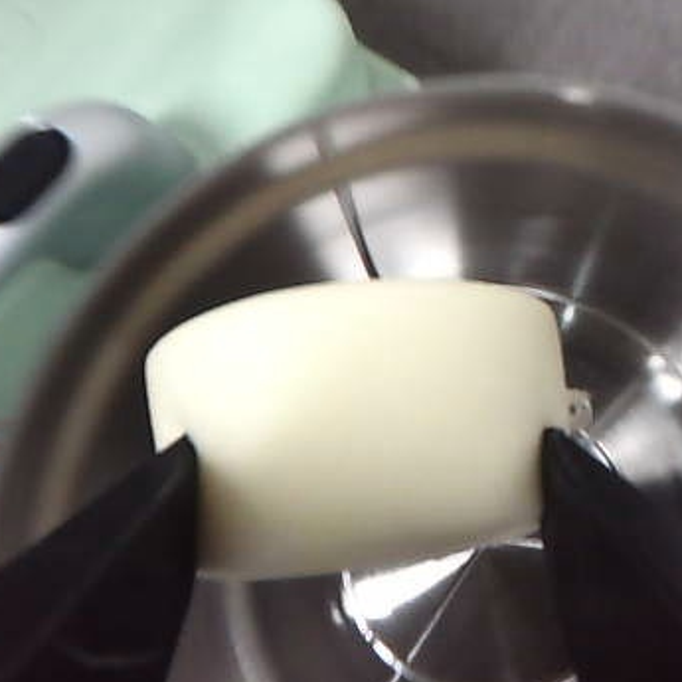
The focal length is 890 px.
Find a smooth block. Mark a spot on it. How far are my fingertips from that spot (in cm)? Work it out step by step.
Where the fingertips would meet: at (374, 462), depth: about 12.3 cm
Smooth block: at (362, 418), depth: about 10.1 cm
Forward = object depth - fingertip depth = 10.1 - 12.3 = -2.2 cm
Right of the fingertips: about -0.2 cm
Down from the fingertips: about -1.0 cm
Distance = sqrt(forward^2 + right^2 + down^2) = sqrt((-2.2)^2 + (-0.2)^2 + (-1.0)^2) = 2.4 cm
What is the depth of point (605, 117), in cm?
14.9
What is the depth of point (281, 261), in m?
0.17
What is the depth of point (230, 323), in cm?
10.8
